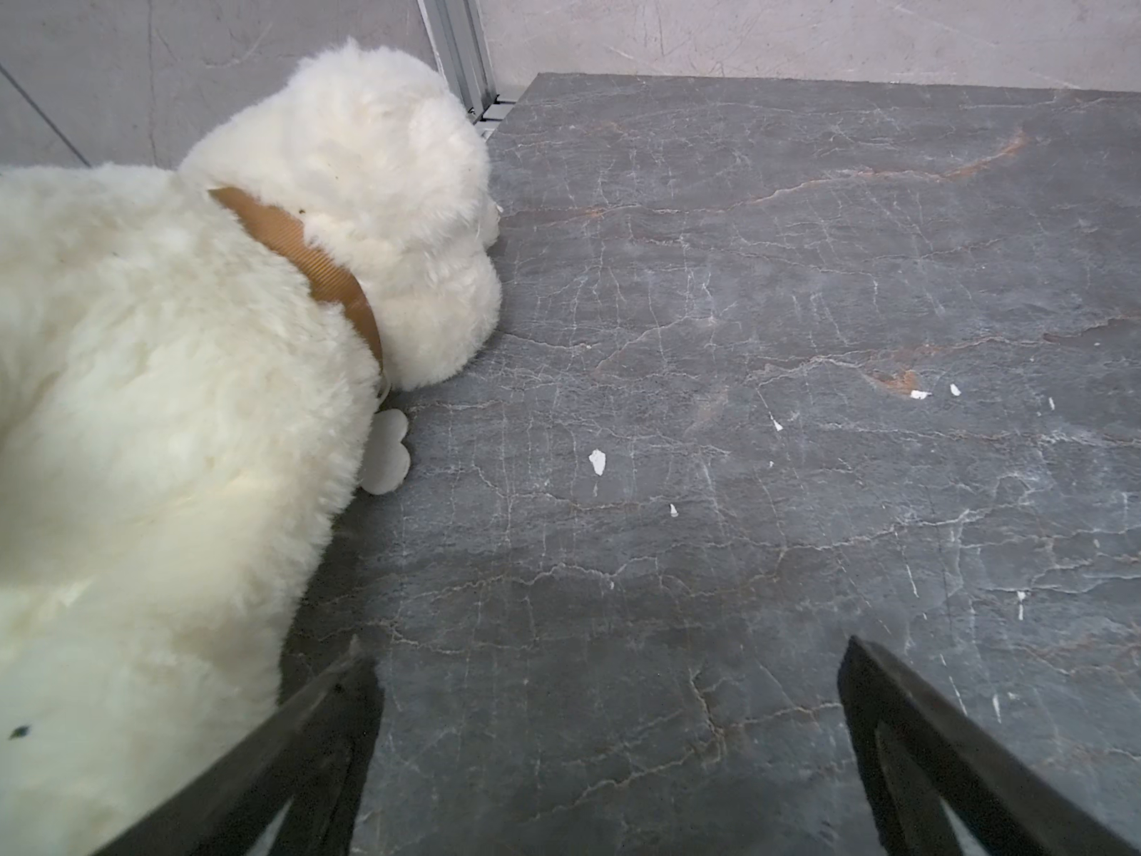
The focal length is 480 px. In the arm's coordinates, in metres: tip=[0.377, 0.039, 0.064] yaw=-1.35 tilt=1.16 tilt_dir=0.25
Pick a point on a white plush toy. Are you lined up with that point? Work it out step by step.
White plush toy: pixel (152, 407)
Spot straight below the gripper: (625, 725)
Offset right in the picture ≈ -0.105 m
Offset up in the picture ≈ 0.049 m
Picture right, in the arm's axes = (cos(yaw), sin(yaw)) = (cos(-1.35), sin(-1.35)) = (0.219, -0.976)
Picture up, in the arm's axes = (-sin(yaw), cos(yaw)) = (0.976, 0.219)
Move = offset right · picture right + offset up · picture up = -0.105 · (0.219, -0.976) + 0.049 · (0.976, 0.219) = (0.025, 0.113) m
New position = tip + move = (0.377, 0.039) + (0.025, 0.113) = (0.402, 0.152) m
Length of the move = √(0.025² + 0.113²) = 0.116 m
Lined up (within 0.02 m)? 0.116 ≥ 0.02, so no
